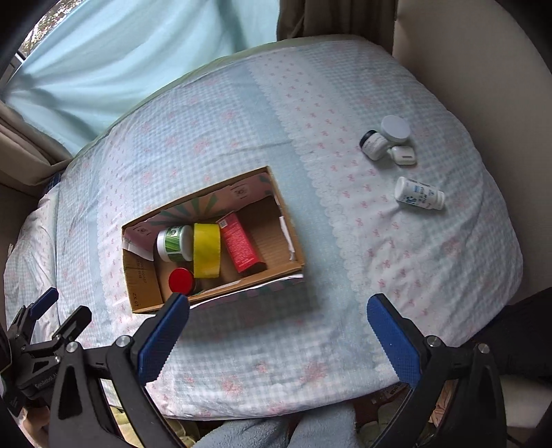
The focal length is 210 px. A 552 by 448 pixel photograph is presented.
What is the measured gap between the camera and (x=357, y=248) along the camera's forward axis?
36.3 cm

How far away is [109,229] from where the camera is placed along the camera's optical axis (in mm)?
460

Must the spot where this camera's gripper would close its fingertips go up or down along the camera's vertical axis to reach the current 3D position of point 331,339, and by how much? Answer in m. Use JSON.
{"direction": "down", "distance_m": 0.146}

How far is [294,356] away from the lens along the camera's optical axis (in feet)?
1.094

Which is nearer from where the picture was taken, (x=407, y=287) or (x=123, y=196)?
(x=407, y=287)

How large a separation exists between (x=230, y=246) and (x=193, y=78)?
62.0cm

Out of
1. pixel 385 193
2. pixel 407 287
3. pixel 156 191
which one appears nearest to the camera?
pixel 407 287

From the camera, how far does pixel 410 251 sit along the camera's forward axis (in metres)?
0.343

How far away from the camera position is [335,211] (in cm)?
38.8

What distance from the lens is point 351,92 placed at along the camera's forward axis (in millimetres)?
433

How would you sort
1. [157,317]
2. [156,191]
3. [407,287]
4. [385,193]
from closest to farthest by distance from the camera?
[157,317], [407,287], [385,193], [156,191]

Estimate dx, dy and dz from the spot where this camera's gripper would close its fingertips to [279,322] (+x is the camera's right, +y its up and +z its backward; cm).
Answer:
(0.5, -11.7, -22.4)

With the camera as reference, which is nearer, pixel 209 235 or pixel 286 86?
pixel 209 235

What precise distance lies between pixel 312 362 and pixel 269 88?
2.128 ft

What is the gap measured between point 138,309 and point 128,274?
0.069 metres

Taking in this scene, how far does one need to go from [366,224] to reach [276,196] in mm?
182

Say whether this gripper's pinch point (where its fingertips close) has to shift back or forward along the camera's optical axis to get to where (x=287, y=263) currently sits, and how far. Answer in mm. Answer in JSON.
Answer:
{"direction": "forward", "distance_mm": 216}

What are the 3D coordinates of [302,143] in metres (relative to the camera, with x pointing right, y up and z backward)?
(0.056, 0.199, -0.423)

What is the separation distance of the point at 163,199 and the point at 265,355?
406 mm

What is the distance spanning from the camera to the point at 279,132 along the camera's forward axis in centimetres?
43.6

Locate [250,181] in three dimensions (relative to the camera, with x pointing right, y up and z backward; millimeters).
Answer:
(-43, 90, -338)

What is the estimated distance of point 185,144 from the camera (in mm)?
469

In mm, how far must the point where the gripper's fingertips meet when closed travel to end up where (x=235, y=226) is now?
250

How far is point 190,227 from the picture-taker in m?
0.376

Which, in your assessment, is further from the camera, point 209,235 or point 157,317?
point 209,235

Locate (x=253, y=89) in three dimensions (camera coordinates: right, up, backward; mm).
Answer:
(-63, 404, -478)

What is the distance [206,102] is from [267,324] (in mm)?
587
